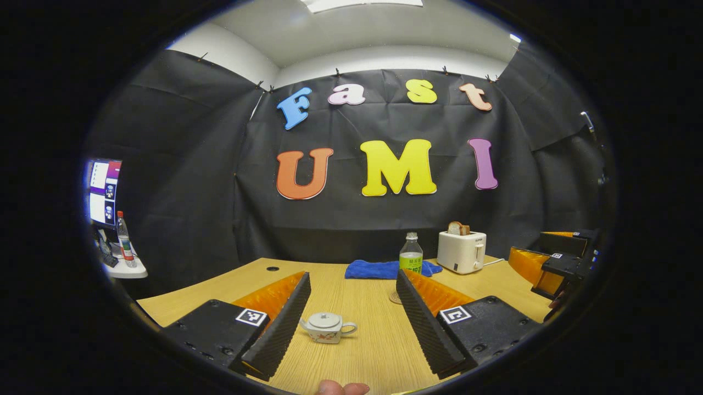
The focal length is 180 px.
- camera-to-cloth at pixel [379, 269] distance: 23.7 inches
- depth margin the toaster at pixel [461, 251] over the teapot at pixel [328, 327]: 10.8 inches
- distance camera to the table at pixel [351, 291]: 18.2 inches
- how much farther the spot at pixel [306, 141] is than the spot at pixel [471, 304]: 32.4 inches
